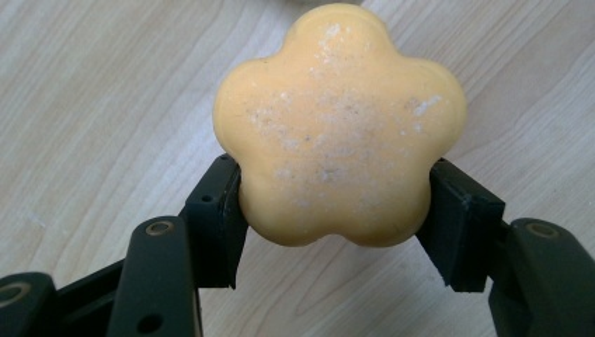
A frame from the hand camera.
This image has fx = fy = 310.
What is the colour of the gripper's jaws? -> Black
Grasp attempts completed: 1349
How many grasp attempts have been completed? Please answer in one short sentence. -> A total of 1349 grasp attempts have been completed.
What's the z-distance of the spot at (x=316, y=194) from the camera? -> Around 6.3 centimetres.
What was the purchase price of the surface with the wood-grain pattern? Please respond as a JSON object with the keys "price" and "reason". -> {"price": null, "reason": "The price of the surface cannot be determined from the photo."}
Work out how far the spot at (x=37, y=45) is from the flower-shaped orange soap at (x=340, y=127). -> Around 17.5 centimetres.
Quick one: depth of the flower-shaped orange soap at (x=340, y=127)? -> Around 6.0 centimetres.
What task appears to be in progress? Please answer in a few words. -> Grasping a flower-shaped object
